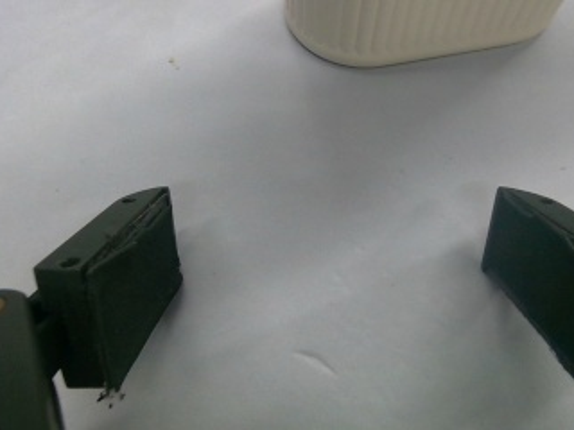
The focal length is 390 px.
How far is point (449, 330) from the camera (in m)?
0.097
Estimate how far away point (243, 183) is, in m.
0.113
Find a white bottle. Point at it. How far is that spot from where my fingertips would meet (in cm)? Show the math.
Where the fingertips would meet: at (341, 222), depth ≈ 11.2 cm
White bottle: at (366, 33), depth ≈ 11.7 cm
Forward = object depth − fingertip depth = 11.7 − 11.2 = 0.5 cm
Right of the fingertips ≈ 0.8 cm
Down from the fingertips ≈ -5.7 cm
Straight-line distance = √(forward² + right² + down²) = √(0.5² + 0.8² + (-5.7)²) = 5.8 cm
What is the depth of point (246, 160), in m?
0.116
